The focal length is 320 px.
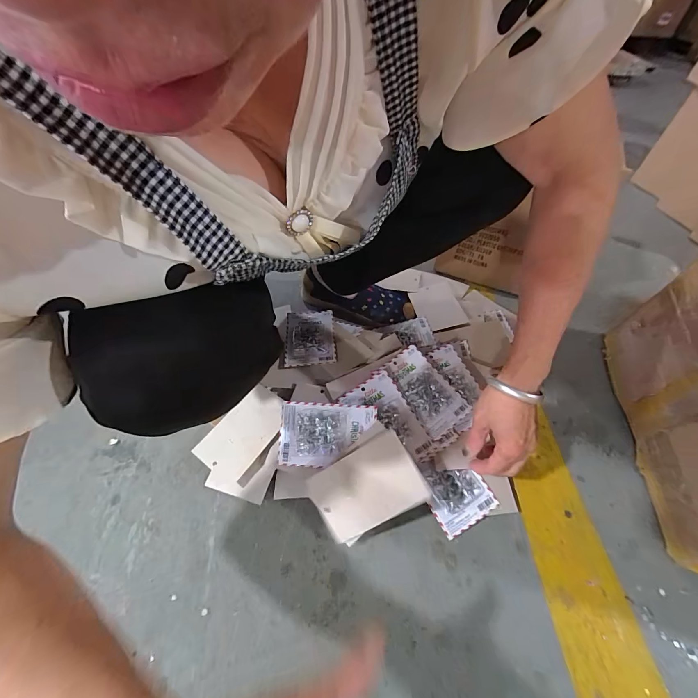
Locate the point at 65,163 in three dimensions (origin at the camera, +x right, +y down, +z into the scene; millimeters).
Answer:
(-117, -77, 134)

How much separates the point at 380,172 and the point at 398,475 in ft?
0.983

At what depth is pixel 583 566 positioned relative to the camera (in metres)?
0.391

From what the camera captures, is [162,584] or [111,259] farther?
[162,584]

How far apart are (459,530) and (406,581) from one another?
0.289 ft

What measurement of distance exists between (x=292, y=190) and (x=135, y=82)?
0.155 m

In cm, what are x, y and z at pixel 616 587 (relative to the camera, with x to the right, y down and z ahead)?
(31.2, 27.8, 37.7)

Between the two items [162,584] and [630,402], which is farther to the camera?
[630,402]

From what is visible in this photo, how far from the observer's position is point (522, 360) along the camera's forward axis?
329 millimetres

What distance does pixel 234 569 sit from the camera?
0.375 metres

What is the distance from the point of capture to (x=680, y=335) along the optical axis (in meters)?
0.442

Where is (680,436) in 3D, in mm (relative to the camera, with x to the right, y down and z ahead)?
(417, 111, 408)

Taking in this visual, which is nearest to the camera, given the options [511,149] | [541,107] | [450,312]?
[541,107]

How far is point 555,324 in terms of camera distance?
1.036 feet

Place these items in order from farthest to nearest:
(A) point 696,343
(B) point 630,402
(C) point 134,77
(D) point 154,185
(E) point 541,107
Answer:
(B) point 630,402 > (A) point 696,343 > (E) point 541,107 > (D) point 154,185 > (C) point 134,77

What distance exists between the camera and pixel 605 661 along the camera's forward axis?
33.8 centimetres

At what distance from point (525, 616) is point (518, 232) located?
1.891 feet

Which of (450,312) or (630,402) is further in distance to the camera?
(450,312)

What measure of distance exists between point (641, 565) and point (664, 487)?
102 mm

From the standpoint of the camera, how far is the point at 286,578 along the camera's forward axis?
371mm

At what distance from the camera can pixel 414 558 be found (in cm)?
38.7

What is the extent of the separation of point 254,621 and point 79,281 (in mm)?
379

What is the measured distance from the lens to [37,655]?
172 mm
